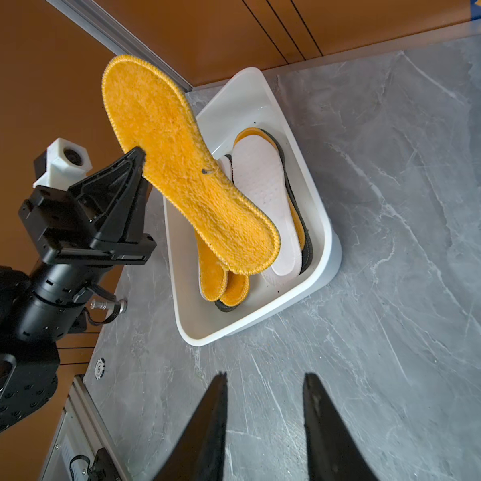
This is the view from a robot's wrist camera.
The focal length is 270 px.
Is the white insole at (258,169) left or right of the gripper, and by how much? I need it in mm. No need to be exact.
13 to the left
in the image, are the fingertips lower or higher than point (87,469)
higher
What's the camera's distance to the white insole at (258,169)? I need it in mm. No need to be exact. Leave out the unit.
401
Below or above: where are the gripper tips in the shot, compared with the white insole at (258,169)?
below
